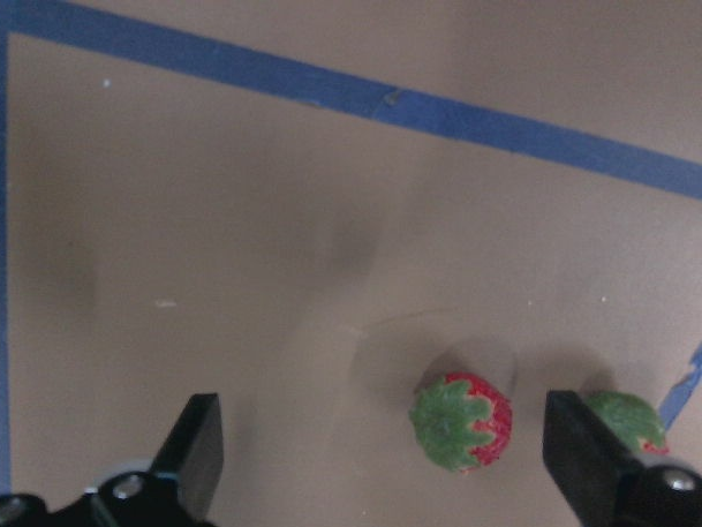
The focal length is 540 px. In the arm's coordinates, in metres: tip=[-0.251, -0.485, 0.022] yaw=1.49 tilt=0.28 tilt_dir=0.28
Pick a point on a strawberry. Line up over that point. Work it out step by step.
Strawberry: at (460, 415)
Where the gripper would land: (370, 357)
Gap right in the image ≈ 0.025 m
Gap up in the image ≈ -0.006 m
Image right, in the arm's axes = (cos(yaw), sin(yaw)) = (cos(1.49), sin(1.49)) = (0.081, 0.997)
Image up, in the arm's axes = (-sin(yaw), cos(yaw)) = (-0.997, 0.081)
Move = gap right × image right + gap up × image up = 0.025 × (0.081, 0.997) + (-0.006) × (-0.997, 0.081) = (0.008, 0.024) m
Target = tip + move = (-0.251, -0.485) + (0.008, 0.024) = (-0.243, -0.461) m
Distance to move = √(0.008² + 0.024²) = 0.025 m
Lined up before moving (within 0.02 m)? 0.025 ≥ 0.02, so no
